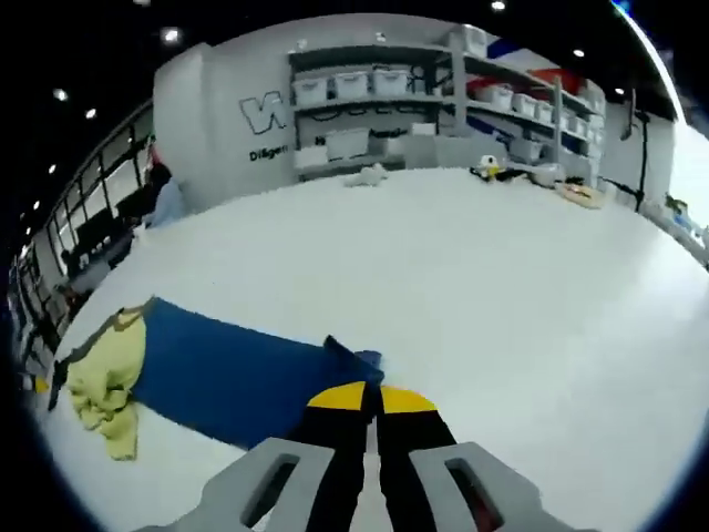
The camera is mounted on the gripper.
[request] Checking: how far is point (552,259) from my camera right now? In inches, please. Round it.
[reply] 11 inches
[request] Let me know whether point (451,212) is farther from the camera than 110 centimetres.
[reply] No
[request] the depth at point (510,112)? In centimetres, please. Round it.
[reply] 166 centimetres
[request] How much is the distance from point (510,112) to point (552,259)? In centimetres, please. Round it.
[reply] 250 centimetres
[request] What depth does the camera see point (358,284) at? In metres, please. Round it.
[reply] 0.28 metres
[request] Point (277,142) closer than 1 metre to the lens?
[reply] No
